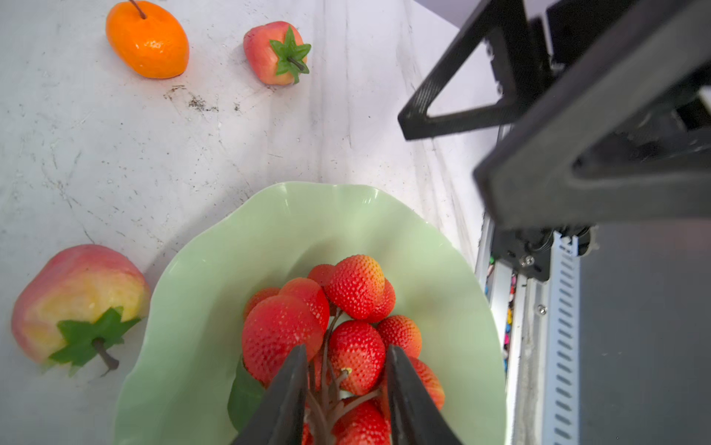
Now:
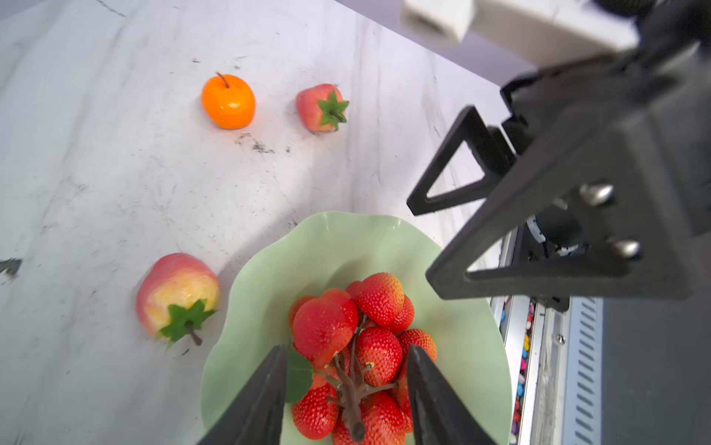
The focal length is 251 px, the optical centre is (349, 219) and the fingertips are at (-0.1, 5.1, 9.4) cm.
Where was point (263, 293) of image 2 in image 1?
[205, 291]
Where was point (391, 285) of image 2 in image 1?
[370, 271]
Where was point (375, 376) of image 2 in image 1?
[353, 383]
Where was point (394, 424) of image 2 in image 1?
[378, 441]
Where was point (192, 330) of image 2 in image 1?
[105, 349]
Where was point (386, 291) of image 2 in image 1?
[363, 279]
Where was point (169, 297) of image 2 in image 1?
[60, 310]
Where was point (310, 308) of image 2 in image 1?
[265, 311]
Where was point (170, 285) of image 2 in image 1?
[62, 293]
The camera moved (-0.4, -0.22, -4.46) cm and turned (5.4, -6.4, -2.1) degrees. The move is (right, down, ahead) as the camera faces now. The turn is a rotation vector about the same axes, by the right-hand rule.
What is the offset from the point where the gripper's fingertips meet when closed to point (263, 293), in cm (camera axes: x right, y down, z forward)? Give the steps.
Match in image 1: (205, 291)
Lens distortion: small
Corrected for the turn = (205, 291) rotated by (-5.4, 6.4, 2.1) degrees = (234, 308)
Disparity in x = 234 - 263 = -29 px
Pixels from centre = 234 - 349 = -115 px
Depth = (focal length * move right - pixels from centre * move ahead) / disparity = (251 * (-0.4) - (-115) * (-4.46)) / (-29) = (-100.4 - 512.9) / (-29) = -613.3 / (-29) = 21.1 cm
Right of the camera: about -7.2 cm
Down from the camera: about 5.8 cm
Offset = (right, down, depth) - fingertips = (-7.2, 5.8, 21.1) - (-0.1, 5.1, 9.4) = (-7.1, 0.7, 11.7) cm
Would the fingertips close on that exact spot? no
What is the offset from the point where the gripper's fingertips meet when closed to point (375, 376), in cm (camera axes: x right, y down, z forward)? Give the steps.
Match in image 1: (353, 383)
Lens distortion: small
Corrected for the turn = (353, 383) rotated by (-5.4, 6.4, 2.1) degrees = (376, 421)
Disparity in y = 421 - 376 = 45 px
Pixels from centre = 421 - 219 = 202 px
Depth = (focal length * move down - pixels from centre * move ahead) / disparity = (251 * (-0.22) - 202 * (-4.46)) / 45 = (-55.22 - (-900.92)) / 45 = 845.7 / 45 = 18.8 cm
Right of the camera: about 1.9 cm
Down from the camera: about 11.0 cm
Offset = (right, down, depth) - fingertips = (1.9, 11.0, 18.8) - (-0.1, 5.1, 9.4) = (2.0, 5.9, 9.4) cm
Would the fingertips close on that exact spot? no
